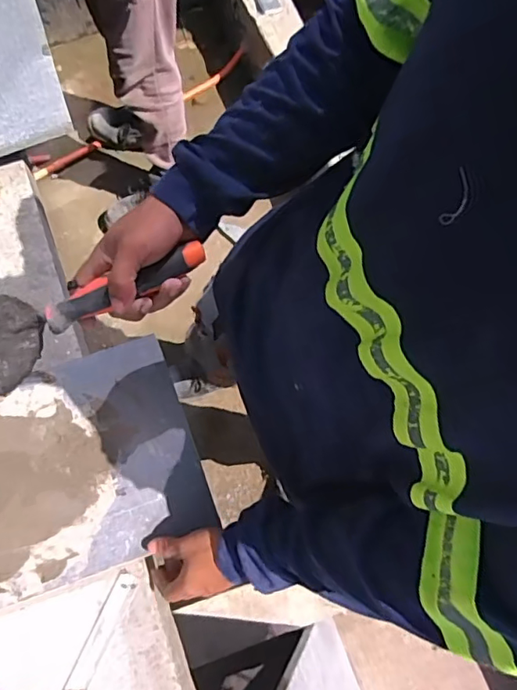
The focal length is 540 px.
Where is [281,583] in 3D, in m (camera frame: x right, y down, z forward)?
(0.014, 0.222, 0.502)

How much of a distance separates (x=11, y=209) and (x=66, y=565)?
1.595 ft

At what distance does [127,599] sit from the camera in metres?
0.587

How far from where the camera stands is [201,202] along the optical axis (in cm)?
43.3

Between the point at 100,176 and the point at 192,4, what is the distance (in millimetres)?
662

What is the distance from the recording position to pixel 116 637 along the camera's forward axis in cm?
57.4

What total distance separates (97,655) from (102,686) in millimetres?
30

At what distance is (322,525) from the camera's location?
0.456m

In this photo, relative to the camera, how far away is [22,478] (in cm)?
59.4

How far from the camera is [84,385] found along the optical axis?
64.0 cm

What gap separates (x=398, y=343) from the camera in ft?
1.051

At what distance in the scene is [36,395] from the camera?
62.5 centimetres

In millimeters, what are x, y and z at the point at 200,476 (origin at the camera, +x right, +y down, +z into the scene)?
(-79, 158, 630)

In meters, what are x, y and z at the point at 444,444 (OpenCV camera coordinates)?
(0.098, 0.057, 0.319)

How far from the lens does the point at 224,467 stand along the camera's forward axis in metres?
1.325

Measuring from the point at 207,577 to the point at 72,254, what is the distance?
1138mm

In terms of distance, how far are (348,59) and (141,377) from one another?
1.349 ft

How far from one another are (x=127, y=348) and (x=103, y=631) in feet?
1.078
